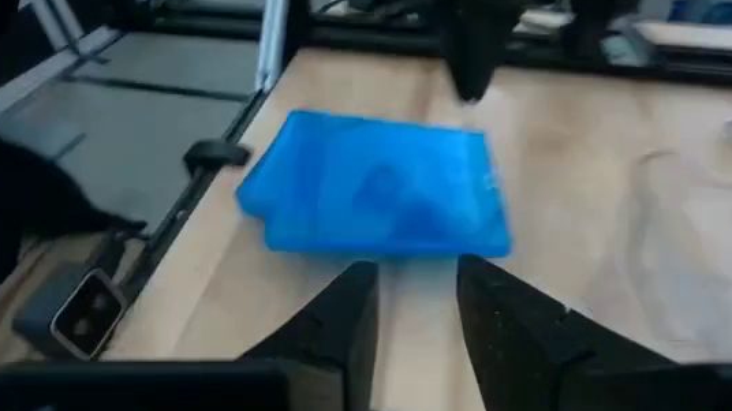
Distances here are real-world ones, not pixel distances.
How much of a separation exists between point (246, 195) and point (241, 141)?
10.4 centimetres

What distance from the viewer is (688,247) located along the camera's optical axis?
335 mm

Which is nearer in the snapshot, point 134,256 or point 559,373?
point 559,373

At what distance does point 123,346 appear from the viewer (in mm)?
284

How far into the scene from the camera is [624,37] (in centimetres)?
53.9

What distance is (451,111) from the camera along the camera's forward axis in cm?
46.5

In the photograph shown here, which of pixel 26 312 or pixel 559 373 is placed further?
pixel 26 312

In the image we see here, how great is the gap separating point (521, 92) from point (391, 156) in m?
0.210

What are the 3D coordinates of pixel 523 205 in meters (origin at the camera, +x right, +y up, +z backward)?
(0.132, 0.000, -0.370)

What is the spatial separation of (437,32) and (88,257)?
0.896ft

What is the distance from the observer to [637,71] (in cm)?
50.3

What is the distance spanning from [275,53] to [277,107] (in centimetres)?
7.7

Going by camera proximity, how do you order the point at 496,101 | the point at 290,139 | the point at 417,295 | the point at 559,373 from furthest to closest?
1. the point at 496,101
2. the point at 290,139
3. the point at 417,295
4. the point at 559,373

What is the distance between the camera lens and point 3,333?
0.964ft

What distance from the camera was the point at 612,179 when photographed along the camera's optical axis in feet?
1.278

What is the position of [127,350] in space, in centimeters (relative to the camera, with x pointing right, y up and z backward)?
(-14.9, -9.0, -28.3)

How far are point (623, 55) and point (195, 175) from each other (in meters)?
0.494

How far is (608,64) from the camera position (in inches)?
19.93

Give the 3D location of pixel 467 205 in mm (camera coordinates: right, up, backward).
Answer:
(75, 0, -326)

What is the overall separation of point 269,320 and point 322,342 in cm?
24.4

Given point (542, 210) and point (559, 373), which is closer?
point (559, 373)

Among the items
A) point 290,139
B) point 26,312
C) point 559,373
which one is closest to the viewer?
point 559,373

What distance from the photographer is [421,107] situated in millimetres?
472
